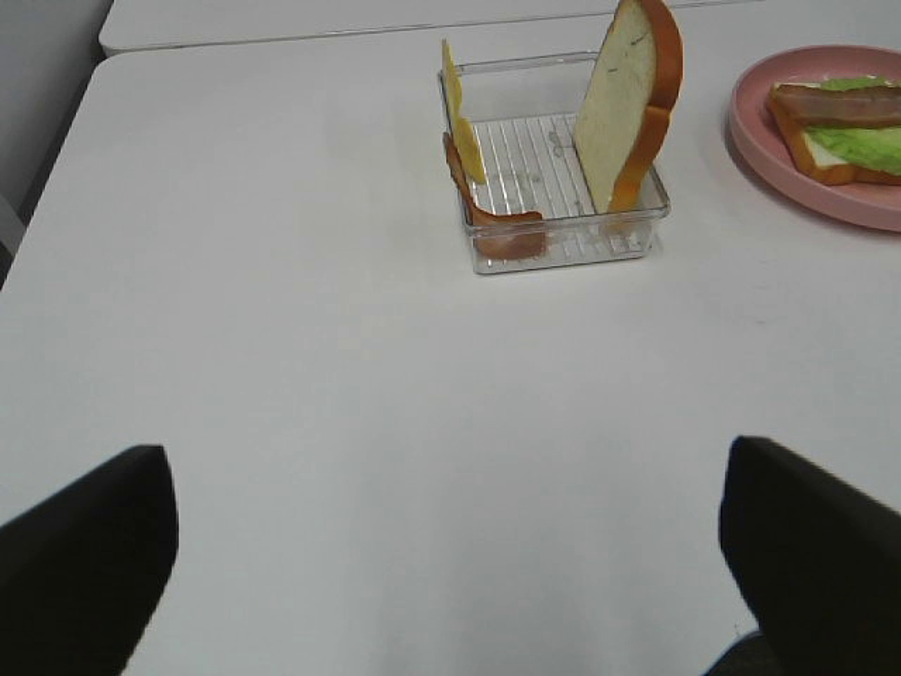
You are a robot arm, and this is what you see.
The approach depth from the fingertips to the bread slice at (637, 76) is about 361mm.
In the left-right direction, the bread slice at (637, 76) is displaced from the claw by 125mm to the right.
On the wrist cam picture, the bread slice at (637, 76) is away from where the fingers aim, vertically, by 52mm up.
